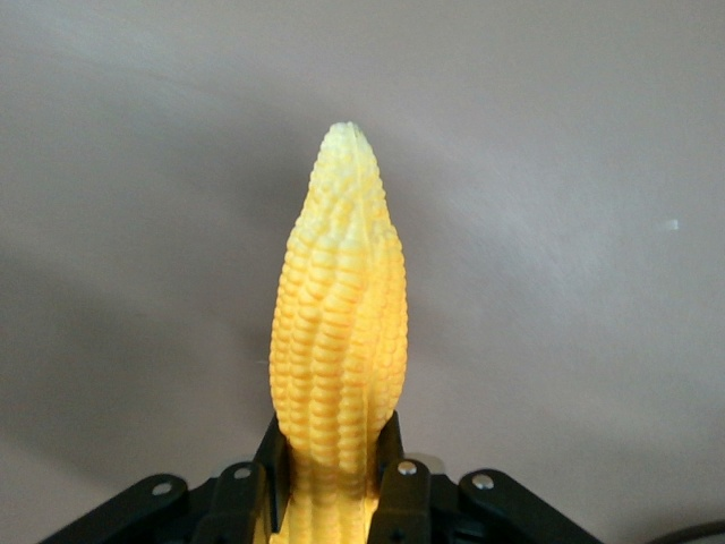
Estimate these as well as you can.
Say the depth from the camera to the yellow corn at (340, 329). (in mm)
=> about 121 mm
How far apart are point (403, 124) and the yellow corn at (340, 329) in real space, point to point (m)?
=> about 0.15 m
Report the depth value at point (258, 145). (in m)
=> about 0.24 m
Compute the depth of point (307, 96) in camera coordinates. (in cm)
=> about 24 cm
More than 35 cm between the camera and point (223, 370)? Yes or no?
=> no
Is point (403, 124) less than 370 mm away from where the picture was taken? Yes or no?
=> yes
